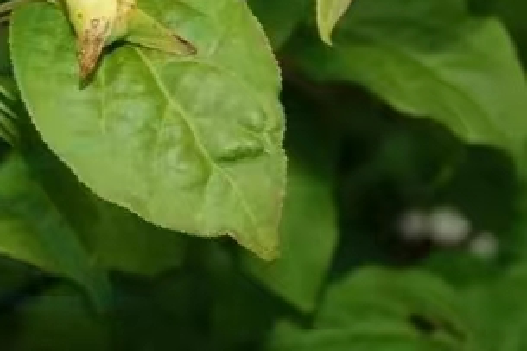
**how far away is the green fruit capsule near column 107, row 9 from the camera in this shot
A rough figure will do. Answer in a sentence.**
The z-distance from the camera to the green fruit capsule near column 107, row 9 is 47 centimeters.

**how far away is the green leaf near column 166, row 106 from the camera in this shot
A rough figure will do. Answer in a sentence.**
The z-distance from the camera to the green leaf near column 166, row 106 is 47 centimeters.

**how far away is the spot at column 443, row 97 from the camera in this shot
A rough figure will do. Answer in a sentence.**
The z-distance from the camera to the spot at column 443, row 97 is 63 centimeters.

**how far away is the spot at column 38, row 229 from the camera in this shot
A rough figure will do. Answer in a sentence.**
The z-distance from the camera to the spot at column 38, row 229 is 57 centimeters.

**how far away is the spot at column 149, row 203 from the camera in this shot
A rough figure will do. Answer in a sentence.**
The z-distance from the camera to the spot at column 149, row 203 is 46 centimeters.

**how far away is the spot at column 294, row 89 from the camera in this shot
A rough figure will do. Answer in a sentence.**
The z-distance from the camera to the spot at column 294, row 89 is 68 centimeters.

